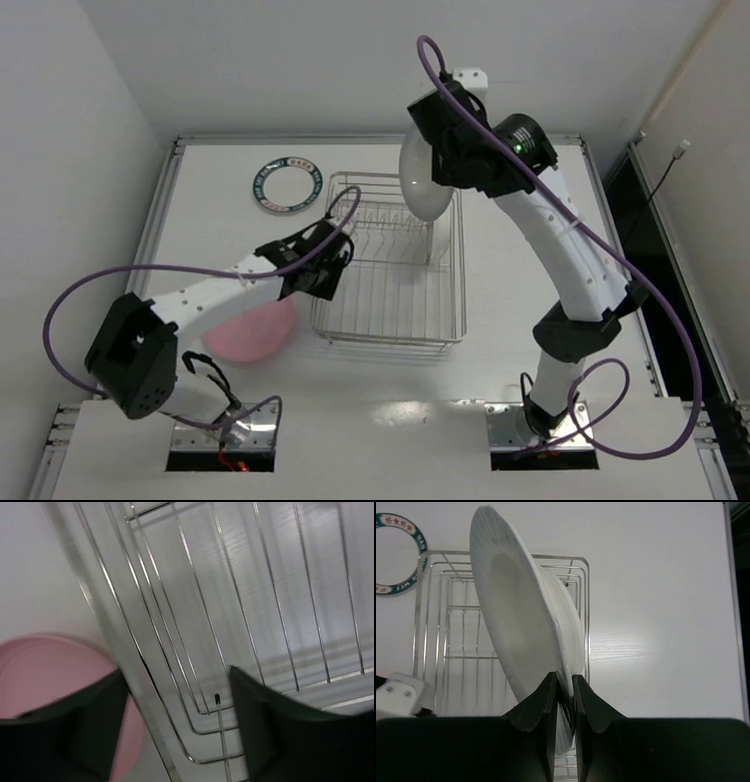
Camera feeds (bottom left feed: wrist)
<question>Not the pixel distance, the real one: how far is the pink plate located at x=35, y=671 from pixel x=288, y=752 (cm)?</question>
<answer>27.4 cm.</answer>
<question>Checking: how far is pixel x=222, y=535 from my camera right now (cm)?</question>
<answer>20.1 cm.</answer>
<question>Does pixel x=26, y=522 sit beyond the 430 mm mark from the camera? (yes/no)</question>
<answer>No.</answer>
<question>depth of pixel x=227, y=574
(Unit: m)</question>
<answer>0.211 m.</answer>
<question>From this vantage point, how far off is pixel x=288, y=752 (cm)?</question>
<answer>6.2 cm.</answer>
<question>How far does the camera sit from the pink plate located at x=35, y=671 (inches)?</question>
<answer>9.9 in.</answer>
